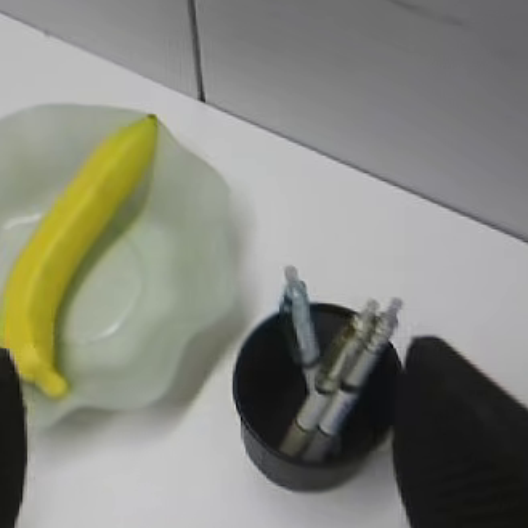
[INFO] jaw tip to the pen holder near (316, 440) distance (cm): 31.9
